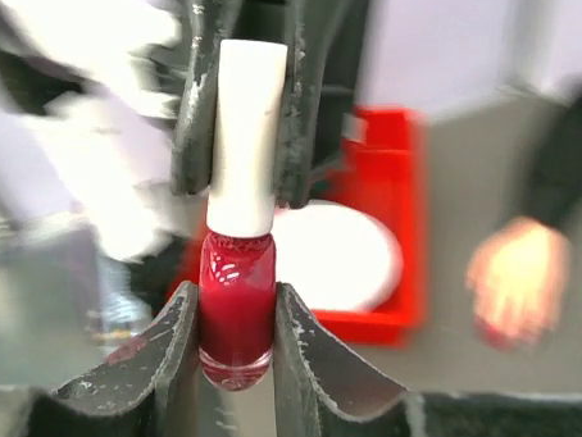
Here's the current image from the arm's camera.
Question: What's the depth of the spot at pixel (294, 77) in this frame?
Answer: About 12.4 cm

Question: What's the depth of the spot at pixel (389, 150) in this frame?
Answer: About 90.6 cm

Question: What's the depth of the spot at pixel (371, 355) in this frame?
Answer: About 61.7 cm

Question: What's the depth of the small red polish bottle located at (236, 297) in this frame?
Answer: About 11.8 cm

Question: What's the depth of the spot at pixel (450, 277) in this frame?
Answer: About 69.2 cm

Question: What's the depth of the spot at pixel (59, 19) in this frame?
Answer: About 36.5 cm

